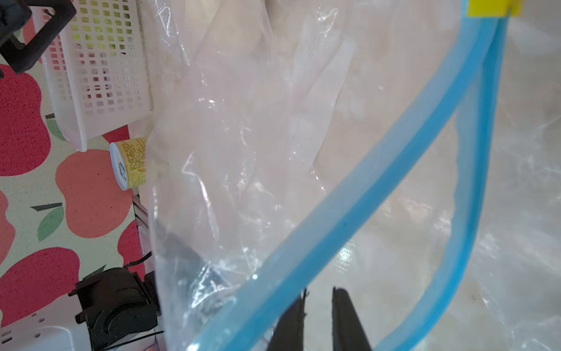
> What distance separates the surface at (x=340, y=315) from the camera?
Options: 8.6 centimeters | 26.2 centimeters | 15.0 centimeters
8.6 centimeters
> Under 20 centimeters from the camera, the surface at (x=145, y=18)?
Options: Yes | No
No
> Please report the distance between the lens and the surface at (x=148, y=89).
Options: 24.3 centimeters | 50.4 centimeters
50.4 centimeters
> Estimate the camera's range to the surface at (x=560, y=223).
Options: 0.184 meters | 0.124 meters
0.124 meters
